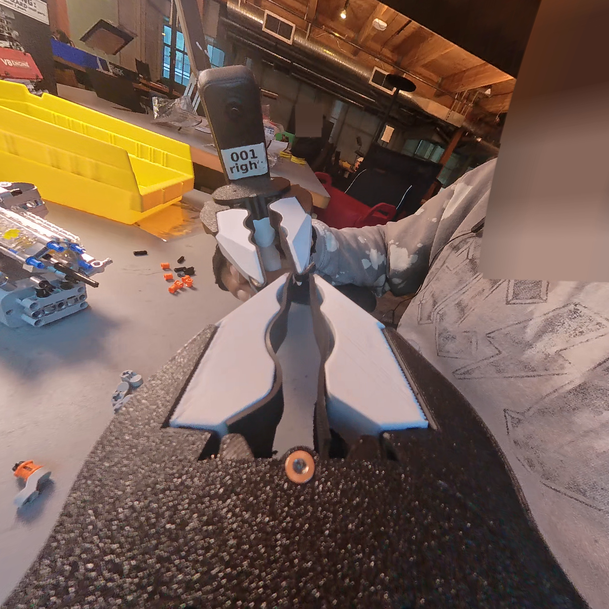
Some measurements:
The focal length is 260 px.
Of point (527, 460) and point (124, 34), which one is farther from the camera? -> point (124, 34)
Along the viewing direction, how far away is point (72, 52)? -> about 2.13 metres
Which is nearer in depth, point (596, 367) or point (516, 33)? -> point (596, 367)
